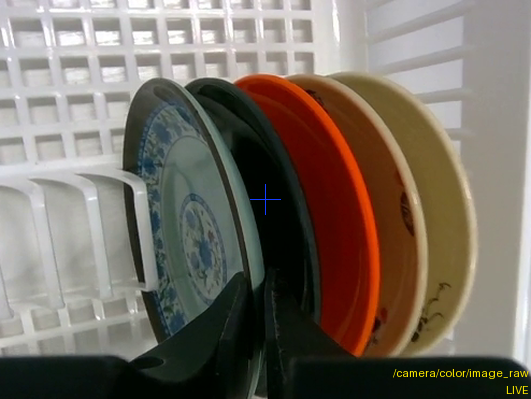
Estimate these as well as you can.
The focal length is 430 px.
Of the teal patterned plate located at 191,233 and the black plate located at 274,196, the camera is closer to the black plate.
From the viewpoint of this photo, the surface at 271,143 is 14.2 cm away.
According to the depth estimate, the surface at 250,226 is 12.7 cm from the camera.
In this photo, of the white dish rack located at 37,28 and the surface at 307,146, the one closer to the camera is the surface at 307,146.
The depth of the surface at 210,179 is 15.5 cm.
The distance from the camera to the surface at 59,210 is 24.3 cm.
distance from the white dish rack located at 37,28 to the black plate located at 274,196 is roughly 17.4 cm
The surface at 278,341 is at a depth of 8.3 cm.
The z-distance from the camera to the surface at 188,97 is 14.9 cm.
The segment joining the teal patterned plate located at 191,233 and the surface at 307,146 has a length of 5.9 cm.
